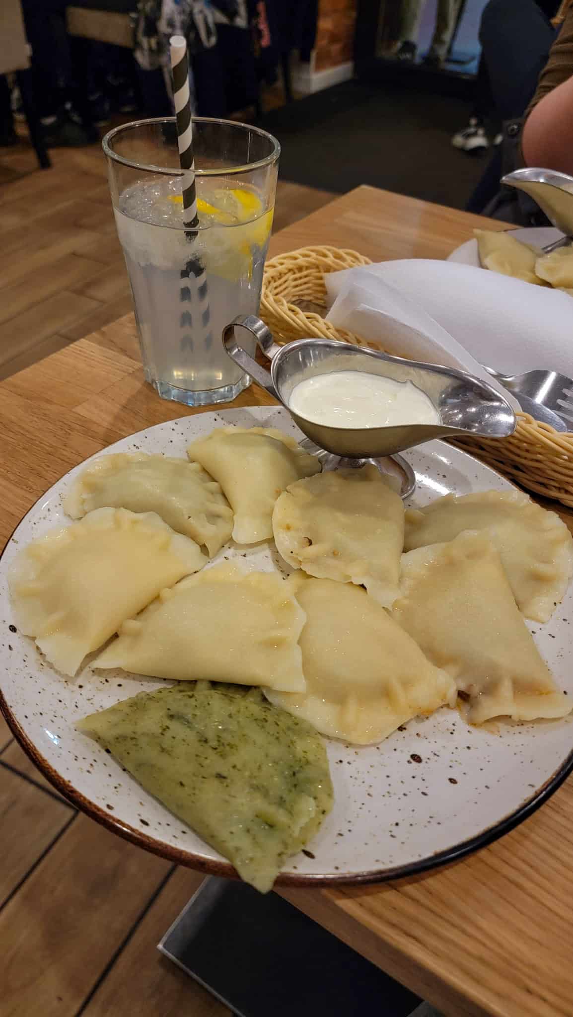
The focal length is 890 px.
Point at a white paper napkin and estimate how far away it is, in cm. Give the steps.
Pixel: (399, 326)
Edge pixels: (325, 279), (517, 403)
Size in pixels = sqrt((517 - 325)**2 + (403 - 279)**2) = 229 px
Real size ~ 12.1 cm
Depth = focal length * real size / size in pixels = 890 * 12.1 / 229 = 47.0 cm
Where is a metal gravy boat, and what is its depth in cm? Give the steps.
Pixel: (372, 442)
Edge pixels: (227, 351), (514, 428)
Size in pixels = sqrt((514 - 227)**2 + (428 - 351)**2) = 297 px
Real size ~ 14.5 cm
Depth = focal length * real size / size in pixels = 890 * 14.5 / 297 = 43.5 cm
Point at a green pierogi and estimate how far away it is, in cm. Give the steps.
Pixel: (224, 770)
Edge pixels: (118, 703), (318, 827)
Size in pixels = sqrt((318 - 118)**2 + (827 - 703)**2) = 235 px
Real size ~ 8.3 cm
Depth = focal length * real size / size in pixels = 890 * 8.3 / 235 = 31.4 cm
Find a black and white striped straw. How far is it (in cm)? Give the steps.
Pixel: (190, 203)
Edge pixels: (178, 36), (206, 347)
Size in pixels = sqrt((206 - 178)**2 + (347 - 36)**2) = 312 px
Real size ~ 14.9 cm
Depth = focal length * real size / size in pixels = 890 * 14.9 / 312 = 42.5 cm
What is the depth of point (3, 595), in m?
0.357
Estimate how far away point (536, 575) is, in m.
0.398
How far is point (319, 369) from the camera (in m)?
0.448
